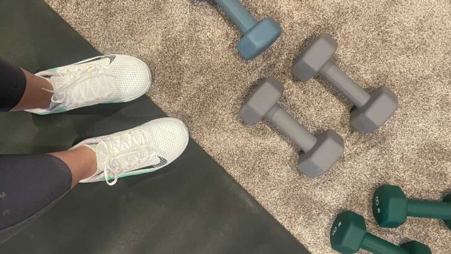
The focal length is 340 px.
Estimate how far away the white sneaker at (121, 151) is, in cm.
94.8
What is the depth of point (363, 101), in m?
0.910
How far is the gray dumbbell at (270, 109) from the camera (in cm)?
92.1
